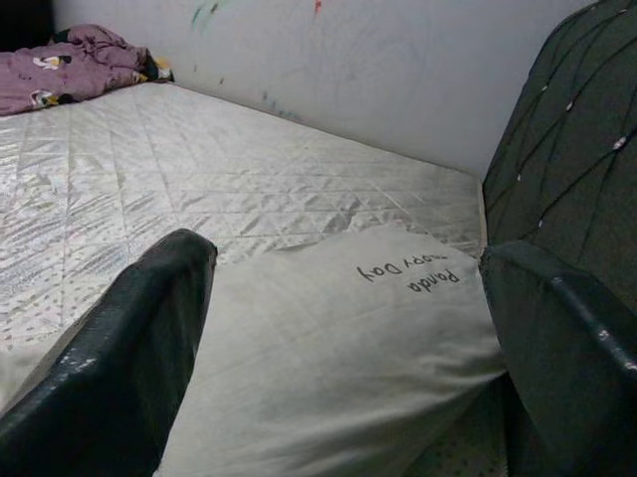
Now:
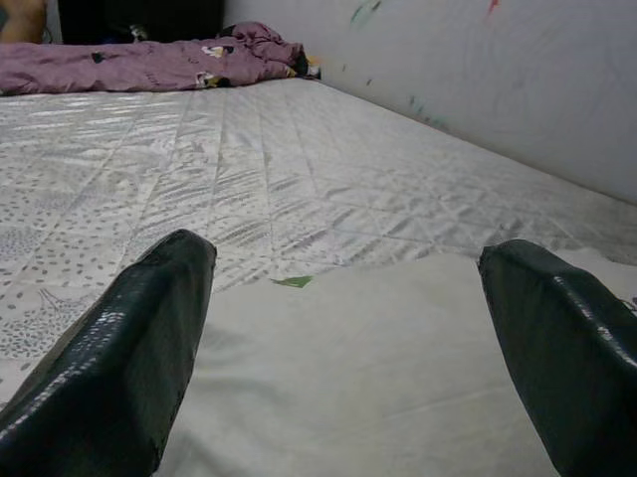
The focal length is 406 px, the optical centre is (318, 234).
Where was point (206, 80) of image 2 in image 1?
[44, 99]
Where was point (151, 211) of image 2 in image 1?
[1, 256]
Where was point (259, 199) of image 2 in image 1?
[115, 223]
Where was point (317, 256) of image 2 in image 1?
hidden
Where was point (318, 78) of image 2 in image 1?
[172, 80]
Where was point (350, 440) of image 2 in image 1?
hidden
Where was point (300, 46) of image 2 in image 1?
[145, 50]
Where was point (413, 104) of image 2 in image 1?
[266, 100]
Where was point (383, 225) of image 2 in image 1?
[236, 226]
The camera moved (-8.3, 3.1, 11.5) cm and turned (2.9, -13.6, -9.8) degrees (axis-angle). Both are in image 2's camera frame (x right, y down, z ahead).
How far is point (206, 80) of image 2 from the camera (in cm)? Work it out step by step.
In image 1: (44, 99)
Lens distortion: small
With the camera's turn undone = (44, 99) rotated by (-2.9, 13.6, 9.8) degrees = (190, 103)
Shift in y = 103 - 80 = 23 px
Pixels from centre = 103 - 234 = -131 px
Depth = (focal length × move down - pixels from centre × move ahead) / shift = (406 × 3.1 - (-131) × 11.5) / 23 = (1258.6 - (-1506.5)) / 23 = 2765.1 / 23 = 120.2 cm
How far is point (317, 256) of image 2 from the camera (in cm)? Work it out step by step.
In image 1: hidden, so can't triangulate
Estimated depth ≈ 59.4 cm
